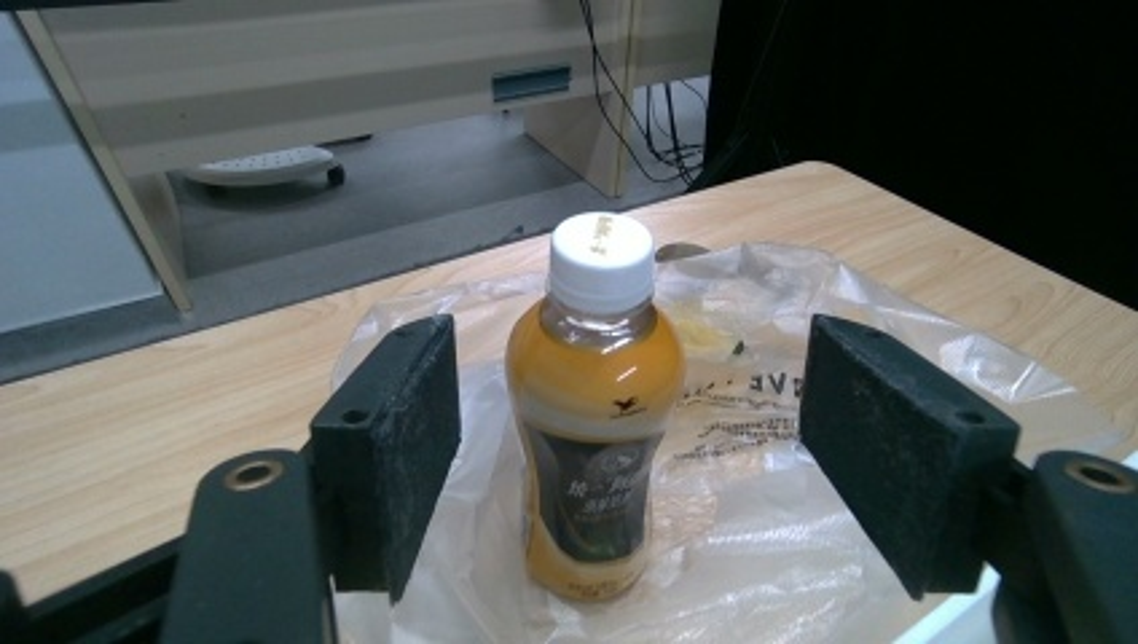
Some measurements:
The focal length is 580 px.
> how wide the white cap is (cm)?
2.8
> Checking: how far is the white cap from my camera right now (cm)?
15.6
